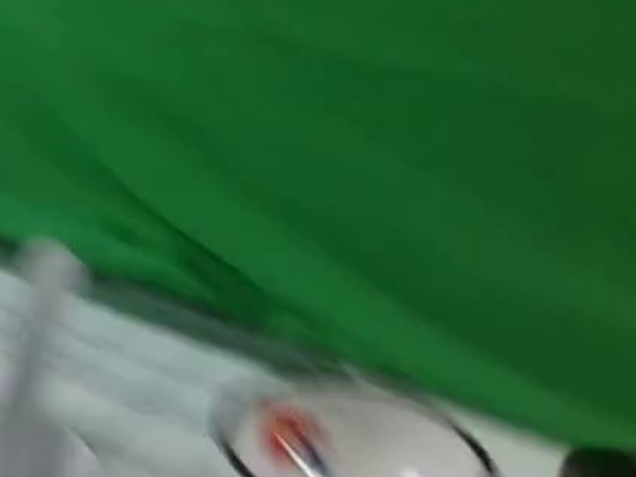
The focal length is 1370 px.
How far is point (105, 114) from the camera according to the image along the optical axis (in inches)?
30.39

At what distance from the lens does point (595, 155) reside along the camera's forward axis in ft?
2.205

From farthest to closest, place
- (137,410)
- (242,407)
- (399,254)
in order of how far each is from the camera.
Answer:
(399,254)
(137,410)
(242,407)

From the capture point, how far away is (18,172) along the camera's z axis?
80.1 cm

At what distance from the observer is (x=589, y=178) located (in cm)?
67.5

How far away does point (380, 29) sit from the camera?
0.701 meters

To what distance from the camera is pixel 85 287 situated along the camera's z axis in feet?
2.485

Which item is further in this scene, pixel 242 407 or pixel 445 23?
pixel 445 23

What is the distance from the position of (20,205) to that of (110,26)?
0.120m

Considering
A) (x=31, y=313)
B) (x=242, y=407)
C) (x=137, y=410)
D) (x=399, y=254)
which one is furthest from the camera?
(x=399, y=254)

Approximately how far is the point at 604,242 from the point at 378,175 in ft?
0.379

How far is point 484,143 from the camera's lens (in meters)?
0.692

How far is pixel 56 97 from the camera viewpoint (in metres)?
0.782

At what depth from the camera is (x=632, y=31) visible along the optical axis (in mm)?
654

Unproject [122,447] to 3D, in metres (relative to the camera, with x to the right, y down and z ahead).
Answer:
(-0.088, 0.095, 0.619)

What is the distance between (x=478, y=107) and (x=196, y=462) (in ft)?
0.730

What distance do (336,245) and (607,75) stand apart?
0.164 m

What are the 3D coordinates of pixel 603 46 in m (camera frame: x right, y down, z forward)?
(0.131, -0.090, 0.661)

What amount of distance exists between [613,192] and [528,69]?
0.070 metres

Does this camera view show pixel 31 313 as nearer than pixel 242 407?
Yes

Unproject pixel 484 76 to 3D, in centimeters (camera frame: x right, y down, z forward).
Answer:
(8.1, -7.9, 68.5)

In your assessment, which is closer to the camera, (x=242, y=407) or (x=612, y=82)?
(x=242, y=407)

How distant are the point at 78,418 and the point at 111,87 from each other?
21.7 centimetres
